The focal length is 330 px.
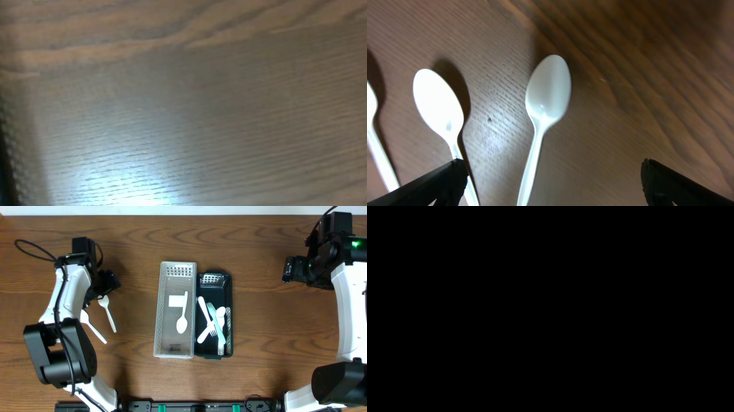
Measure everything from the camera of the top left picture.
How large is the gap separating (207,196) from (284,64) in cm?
14.7

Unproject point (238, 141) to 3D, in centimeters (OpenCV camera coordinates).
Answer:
(5.3, 3.8, 31.4)

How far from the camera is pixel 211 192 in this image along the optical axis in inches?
12.65

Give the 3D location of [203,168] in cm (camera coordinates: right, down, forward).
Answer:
(2.0, 6.4, 31.8)

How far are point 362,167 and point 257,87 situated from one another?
13.0 centimetres

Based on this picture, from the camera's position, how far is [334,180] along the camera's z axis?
318mm

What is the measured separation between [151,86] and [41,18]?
118 millimetres

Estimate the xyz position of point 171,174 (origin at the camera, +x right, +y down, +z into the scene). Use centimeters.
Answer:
(-1.2, 7.1, 31.9)

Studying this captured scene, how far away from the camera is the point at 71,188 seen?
0.322 m

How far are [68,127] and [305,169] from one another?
23.4 centimetres

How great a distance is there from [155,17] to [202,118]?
102mm

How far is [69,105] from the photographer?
311 mm

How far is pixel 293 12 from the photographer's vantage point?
0.298 metres

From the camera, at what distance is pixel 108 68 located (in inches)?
12.02

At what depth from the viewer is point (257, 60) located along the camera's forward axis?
303 mm

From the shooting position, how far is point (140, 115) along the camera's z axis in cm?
31.1

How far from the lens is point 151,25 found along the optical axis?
0.984 feet

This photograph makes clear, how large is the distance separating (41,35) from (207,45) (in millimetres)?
154

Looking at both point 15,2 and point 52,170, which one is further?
point 52,170
